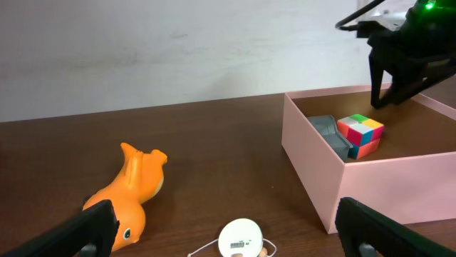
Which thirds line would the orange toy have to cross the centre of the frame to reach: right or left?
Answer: Right.
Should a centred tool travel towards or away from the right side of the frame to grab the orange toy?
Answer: Away from.
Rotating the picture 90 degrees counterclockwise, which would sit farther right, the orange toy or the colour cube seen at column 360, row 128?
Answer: The orange toy.
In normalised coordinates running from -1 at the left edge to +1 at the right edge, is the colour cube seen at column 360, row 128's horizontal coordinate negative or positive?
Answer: Positive.
